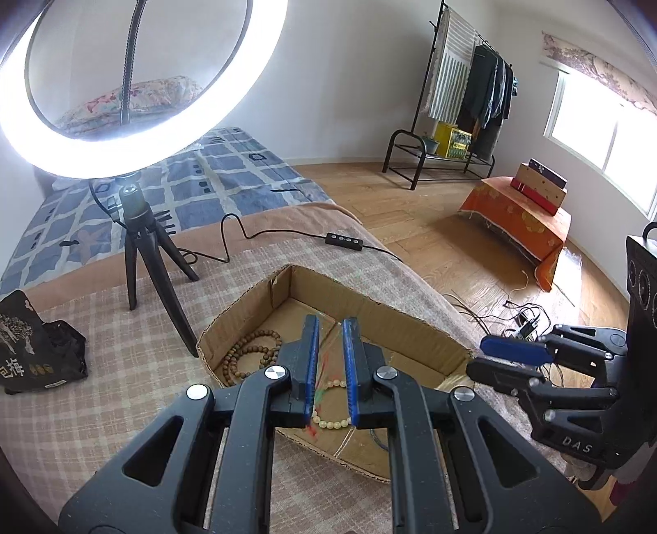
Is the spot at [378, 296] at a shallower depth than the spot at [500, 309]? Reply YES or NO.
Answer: YES
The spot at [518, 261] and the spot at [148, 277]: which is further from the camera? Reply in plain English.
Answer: Of the spot at [518, 261] and the spot at [148, 277], the one with the larger depth is the spot at [518, 261].
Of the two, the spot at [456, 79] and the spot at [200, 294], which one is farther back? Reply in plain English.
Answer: Between the spot at [200, 294] and the spot at [456, 79], the one that lies farther from the camera is the spot at [456, 79].
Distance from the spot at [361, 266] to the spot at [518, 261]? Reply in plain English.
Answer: Measured point to point, the spot at [518, 261] and the spot at [361, 266] are 134.1 cm apart.
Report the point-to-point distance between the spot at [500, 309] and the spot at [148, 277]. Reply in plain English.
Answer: The spot at [500, 309] and the spot at [148, 277] sit about 117.9 cm from each other.
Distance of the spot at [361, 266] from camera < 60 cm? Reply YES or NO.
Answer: YES
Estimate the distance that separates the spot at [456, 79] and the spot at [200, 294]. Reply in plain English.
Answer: The 3D distance between the spot at [456, 79] and the spot at [200, 294] comes to 214.0 cm.
